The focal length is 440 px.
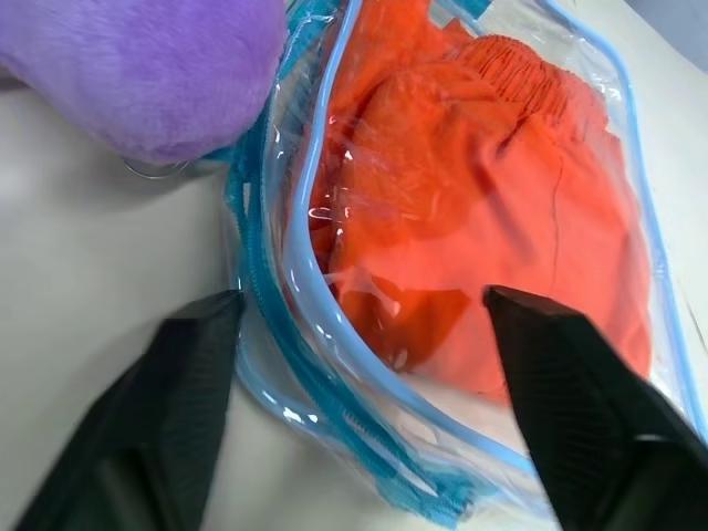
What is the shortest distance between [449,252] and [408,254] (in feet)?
0.045

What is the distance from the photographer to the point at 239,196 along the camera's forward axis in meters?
0.120

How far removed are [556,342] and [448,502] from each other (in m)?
0.062

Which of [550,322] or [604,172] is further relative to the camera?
[604,172]

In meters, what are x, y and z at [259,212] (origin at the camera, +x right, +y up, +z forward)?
(-0.023, 0.014, 0.115)

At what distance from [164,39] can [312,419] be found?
3.50 inches

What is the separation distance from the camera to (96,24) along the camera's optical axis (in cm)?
7.9

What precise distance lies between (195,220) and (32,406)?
0.055m

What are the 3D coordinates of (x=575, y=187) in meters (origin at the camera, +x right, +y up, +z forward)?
(0.084, 0.028, 0.159)

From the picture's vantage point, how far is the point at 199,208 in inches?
4.65

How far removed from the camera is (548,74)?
182 mm

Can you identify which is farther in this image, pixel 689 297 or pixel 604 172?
pixel 689 297

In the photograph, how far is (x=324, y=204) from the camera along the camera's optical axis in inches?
4.36

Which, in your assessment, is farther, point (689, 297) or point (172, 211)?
point (689, 297)

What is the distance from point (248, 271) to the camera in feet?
0.370

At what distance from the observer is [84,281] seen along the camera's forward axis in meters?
0.098

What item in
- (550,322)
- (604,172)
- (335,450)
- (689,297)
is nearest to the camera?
(550,322)

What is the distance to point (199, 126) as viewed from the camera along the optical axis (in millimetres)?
94

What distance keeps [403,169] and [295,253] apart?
0.045 meters

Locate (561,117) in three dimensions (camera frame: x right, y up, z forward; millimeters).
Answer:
(86, 59, 173)

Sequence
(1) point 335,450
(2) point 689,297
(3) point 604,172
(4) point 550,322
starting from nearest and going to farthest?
(4) point 550,322 → (1) point 335,450 → (3) point 604,172 → (2) point 689,297

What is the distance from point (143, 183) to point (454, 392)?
0.101 metres

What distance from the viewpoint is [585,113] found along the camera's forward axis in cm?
18.8
